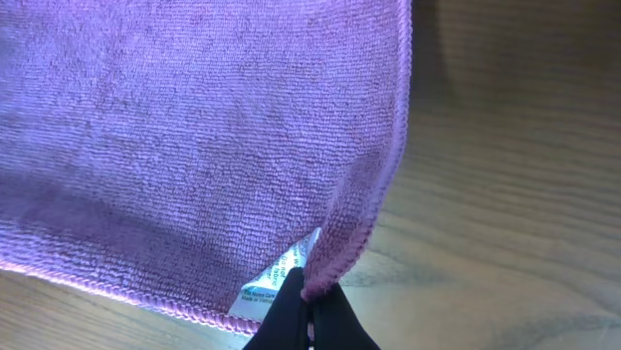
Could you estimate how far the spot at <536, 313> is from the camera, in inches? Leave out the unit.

6.5

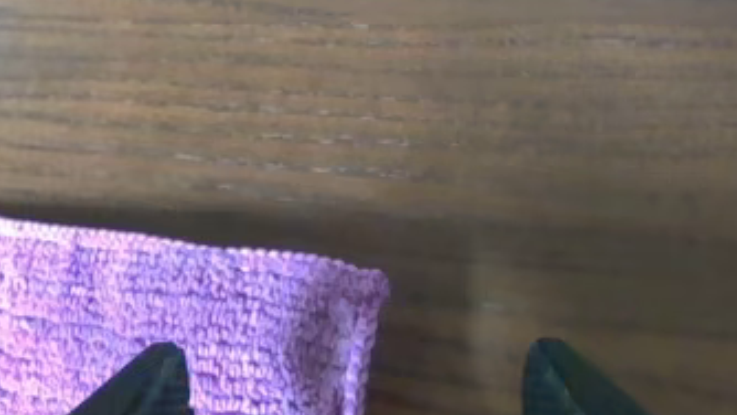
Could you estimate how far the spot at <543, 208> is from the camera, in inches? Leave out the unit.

5.4

